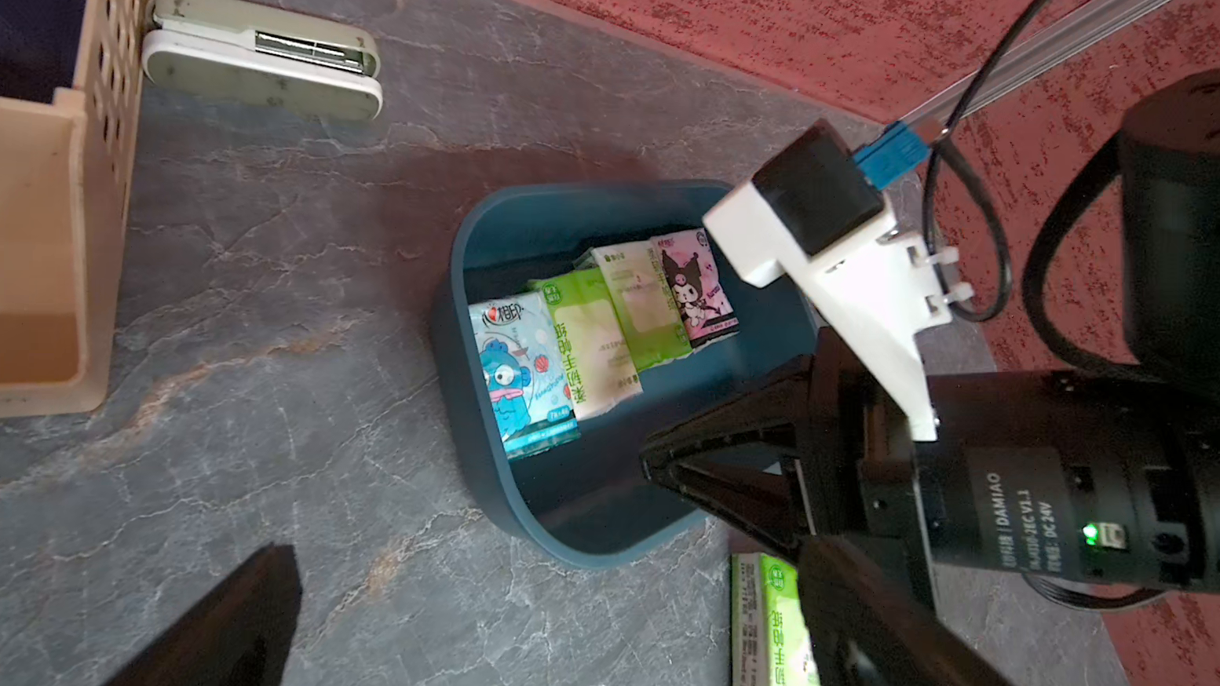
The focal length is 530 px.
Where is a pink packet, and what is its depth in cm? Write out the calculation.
Location: (690, 269)
Endpoints: (677, 233), (716, 339)
Size in pixels = sqrt((716 - 677)^2 + (339 - 233)^2) = 113 px
True size ≈ 7.0 cm
Distance = focal length * true size / size in pixels = 530 * 7.0 / 113 = 32.8 cm
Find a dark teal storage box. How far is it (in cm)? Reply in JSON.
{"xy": [575, 498], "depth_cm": 28.2}
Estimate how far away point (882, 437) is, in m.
0.16
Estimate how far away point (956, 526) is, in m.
0.15
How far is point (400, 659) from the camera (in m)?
0.22
